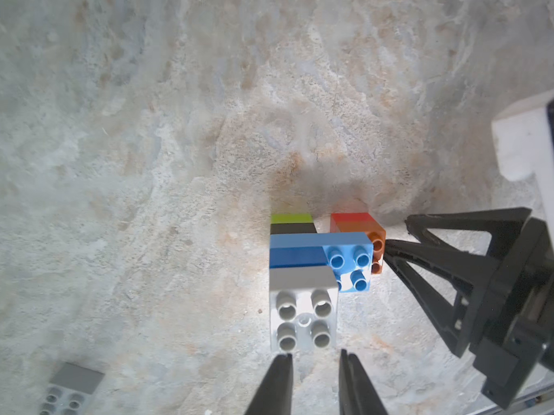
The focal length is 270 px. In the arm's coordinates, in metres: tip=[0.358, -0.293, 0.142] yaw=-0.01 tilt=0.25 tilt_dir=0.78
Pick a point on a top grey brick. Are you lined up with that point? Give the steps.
Top grey brick: pixel (302, 316)
Spot straight below the gripper: (307, 317)
Gap right in the image: about -0.002 m
Gap up in the image: about 0.001 m
Image right, in the arm's axes = (cos(yaw), sin(yaw)) = (cos(-0.01), sin(-0.01)) = (1.000, -0.010)
Image up, in the arm's axes = (-sin(yaw), cos(yaw)) = (0.010, 1.000)
Move = gap right * image right + gap up * image up = -0.002 * (1.000, -0.010) + 0.001 * (0.010, 1.000) = (-0.002, 0.001) m
Target = tip + move = (0.358, -0.293) + (-0.002, 0.001) = (0.356, -0.292) m
Length of the move = sqrt((-0.002)^2 + 0.001^2) = 0.002 m
Lined up (within 0.02 m)? 0.002 < 0.02, so yes
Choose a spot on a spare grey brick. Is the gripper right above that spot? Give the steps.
Spare grey brick: pixel (72, 388)
Spot straight below the gripper: (307, 317)
Gap right in the image: about -0.172 m
Gap up in the image: about -0.105 m
Image right, in the arm's axes = (cos(yaw), sin(yaw)) = (cos(-0.01), sin(-0.01)) = (1.000, -0.010)
Image up, in the arm's axes = (-sin(yaw), cos(yaw)) = (0.010, 1.000)
Move = gap right * image right + gap up * image up = -0.172 * (1.000, -0.010) + (-0.105) * (0.010, 1.000) = (-0.173, -0.103) m
Target = tip + move = (0.358, -0.293) + (-0.173, -0.103) = (0.185, -0.396) m
Length of the move = sqrt((-0.173)^2 + (-0.103)^2) = 0.201 m
Lined up (within 0.02 m)? 0.201 >= 0.02, so no
